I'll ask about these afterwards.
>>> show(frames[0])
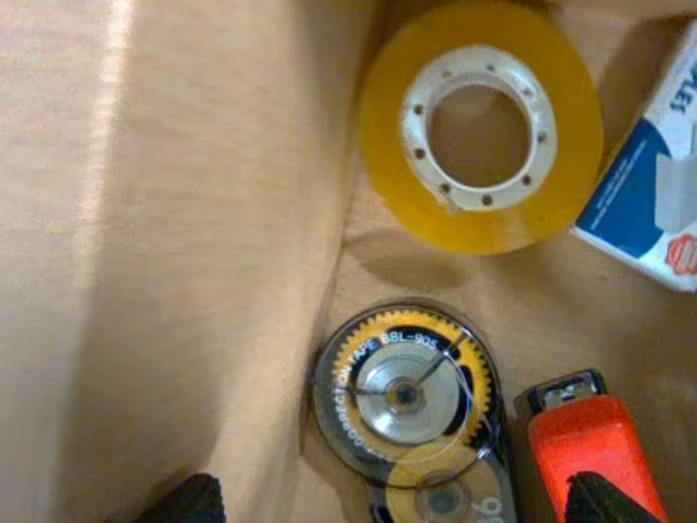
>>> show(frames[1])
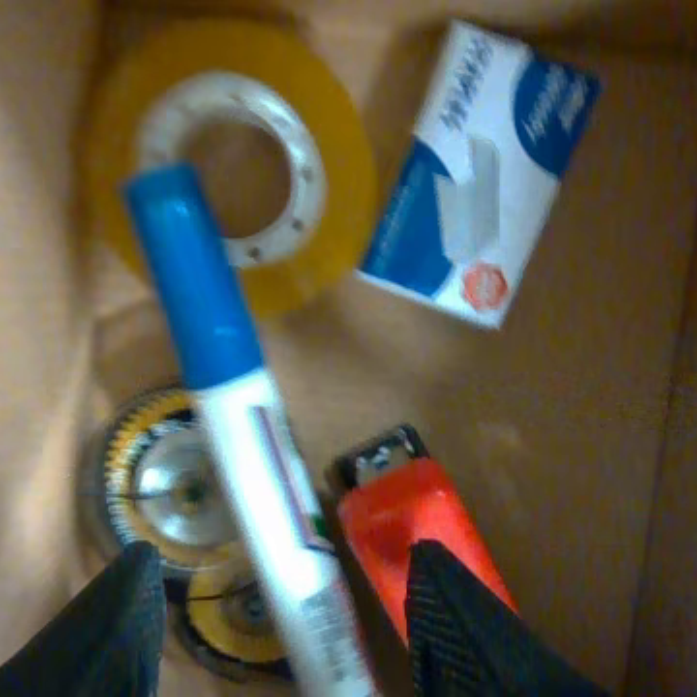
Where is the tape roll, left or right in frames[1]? left
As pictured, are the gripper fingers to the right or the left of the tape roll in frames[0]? left
